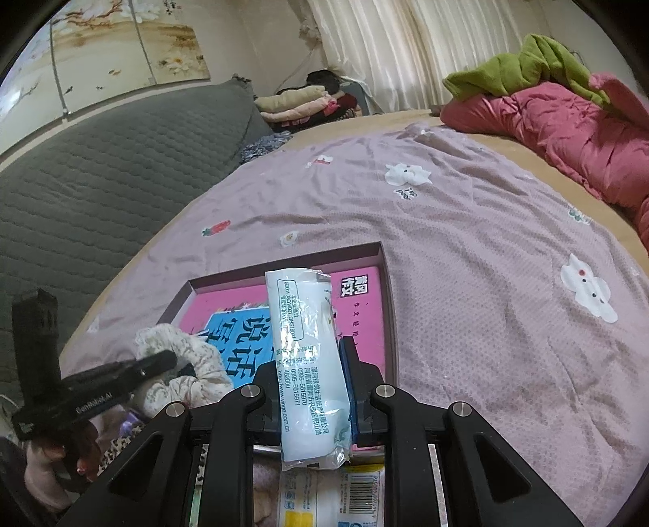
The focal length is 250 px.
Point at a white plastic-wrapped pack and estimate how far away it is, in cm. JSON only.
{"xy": [316, 429], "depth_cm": 6.8}
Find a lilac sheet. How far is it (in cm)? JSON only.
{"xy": [501, 324], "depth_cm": 17.5}
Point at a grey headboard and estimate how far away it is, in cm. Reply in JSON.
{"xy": [116, 198], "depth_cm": 57.8}
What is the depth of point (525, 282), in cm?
19.2
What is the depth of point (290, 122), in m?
1.526
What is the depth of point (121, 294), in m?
0.445
